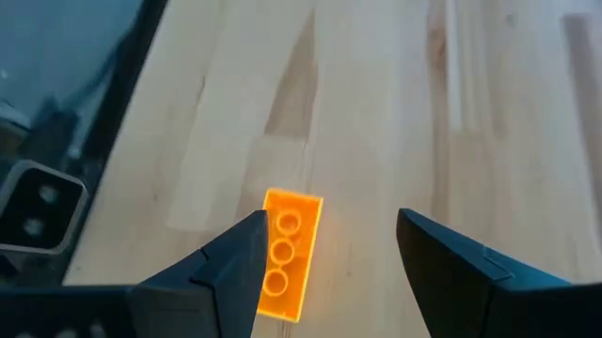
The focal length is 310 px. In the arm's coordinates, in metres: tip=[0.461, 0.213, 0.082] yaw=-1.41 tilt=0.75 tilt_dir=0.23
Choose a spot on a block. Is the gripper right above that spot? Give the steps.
Block: pixel (285, 266)
Going straight down, the gripper lands at: (331, 251)
Gap right in the image ≈ -0.024 m
Gap up in the image ≈ -0.010 m
Image right, in the arm's axes = (cos(yaw), sin(yaw)) = (cos(-1.41), sin(-1.41)) = (0.160, -0.987)
Image up, in the arm's axes = (-sin(yaw), cos(yaw)) = (0.987, 0.160)
Move = gap right * image right + gap up * image up = -0.024 * (0.160, -0.987) + (-0.010) * (0.987, 0.160) = (-0.014, 0.022) m
Target = tip + move = (0.461, 0.213) + (-0.014, 0.022) = (0.447, 0.235) m
Distance to move = sqrt((-0.014)^2 + 0.022^2) = 0.026 m
Lined up (within 0.02 m)? 0.026 >= 0.02, so no
